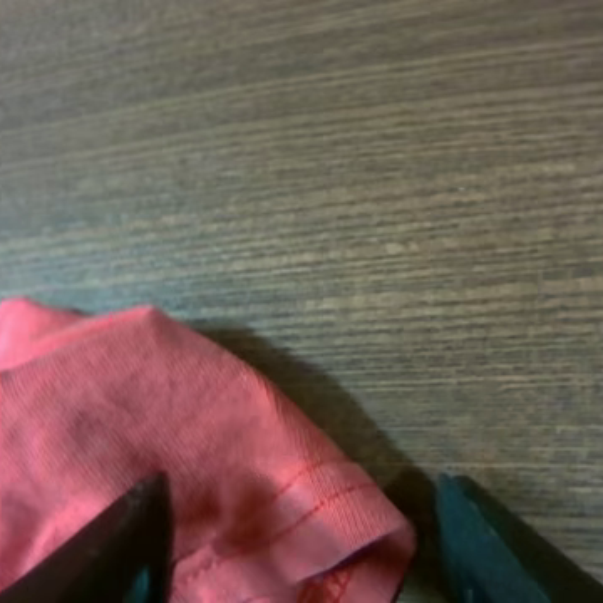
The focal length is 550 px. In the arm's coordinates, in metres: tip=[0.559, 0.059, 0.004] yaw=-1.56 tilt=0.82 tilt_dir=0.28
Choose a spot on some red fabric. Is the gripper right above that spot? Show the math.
Red fabric: pixel (0, 458)
Going straight down, the gripper lands at: (317, 499)
Offset right in the picture ≈ -0.061 m
Offset up in the picture ≈ 0.006 m
Picture right, in the arm's axes = (cos(yaw), sin(yaw)) = (cos(-1.56), sin(-1.56)) = (0.011, -1.000)
Picture up, in the arm's axes = (-sin(yaw), cos(yaw)) = (1.000, 0.011)
Move = offset right · picture right + offset up · picture up = -0.061 · (0.011, -1.000) + 0.006 · (1.000, 0.011) = (0.005, 0.061) m
Target = tip + move = (0.559, 0.059) + (0.005, 0.061) = (0.564, 0.120) m
Distance to move = √(0.005² + 0.061²) = 0.061 m
Lined up (within 0.02 m)? 0.061 ≥ 0.02, so no
